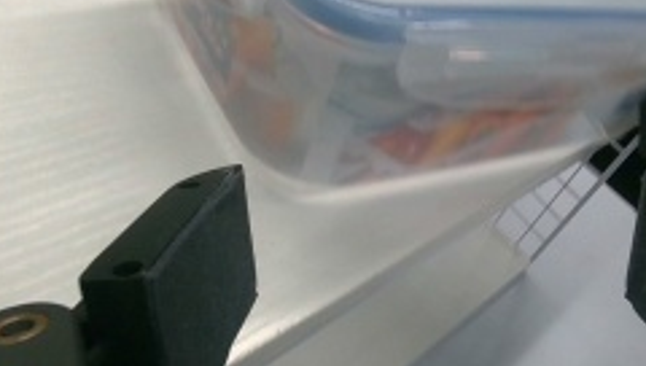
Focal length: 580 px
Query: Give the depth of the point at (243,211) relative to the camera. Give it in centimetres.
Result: The point at (243,211) sits about 10.4 cm away.
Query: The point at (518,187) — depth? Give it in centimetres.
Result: Roughly 21.7 cm.
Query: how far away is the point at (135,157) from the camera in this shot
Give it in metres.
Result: Maybe 0.174 m.
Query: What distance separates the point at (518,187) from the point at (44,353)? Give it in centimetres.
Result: Looks like 18.3 cm.
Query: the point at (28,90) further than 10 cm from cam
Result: Yes.
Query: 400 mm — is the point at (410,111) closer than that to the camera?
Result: Yes.
